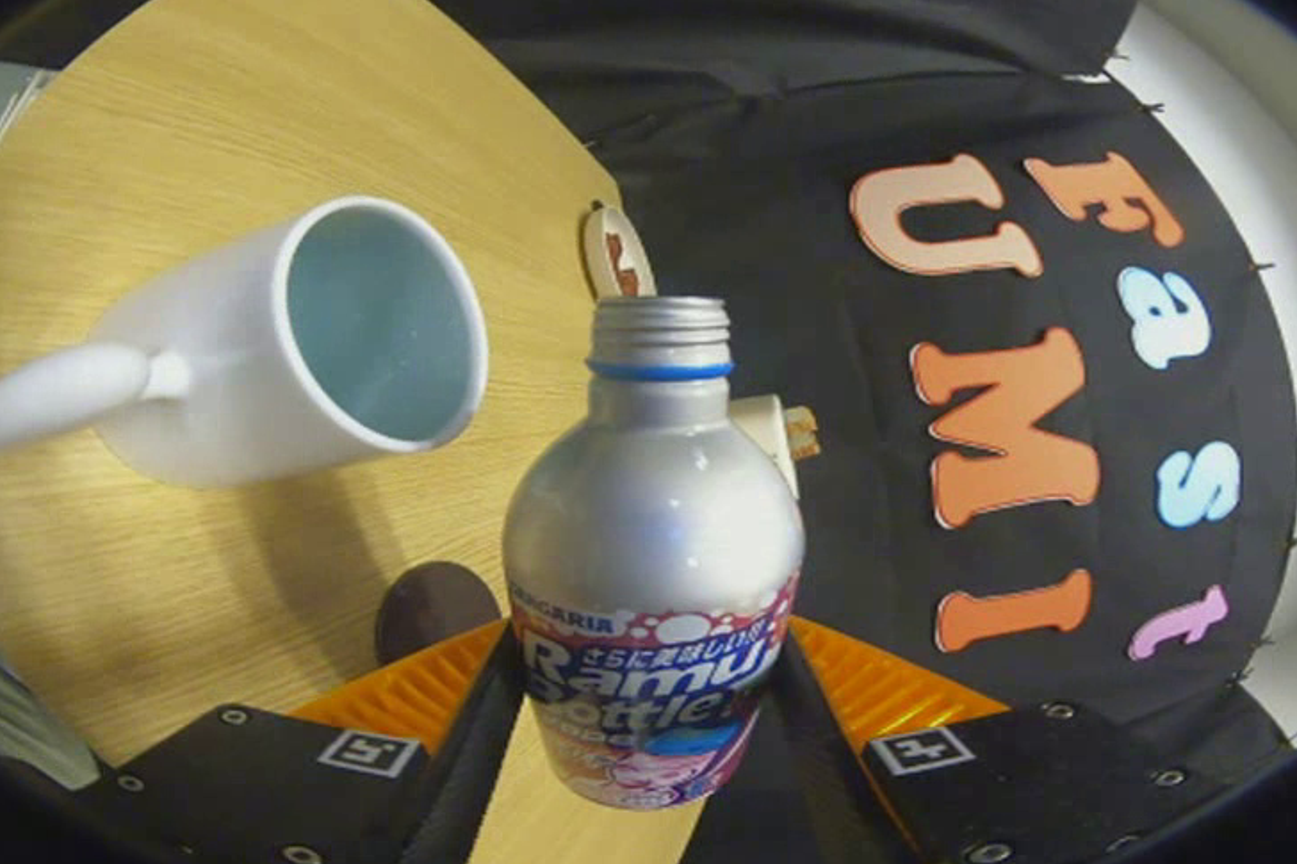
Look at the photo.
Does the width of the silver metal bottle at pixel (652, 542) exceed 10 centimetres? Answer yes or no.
no
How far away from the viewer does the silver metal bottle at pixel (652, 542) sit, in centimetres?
I'd say 9.9 centimetres.
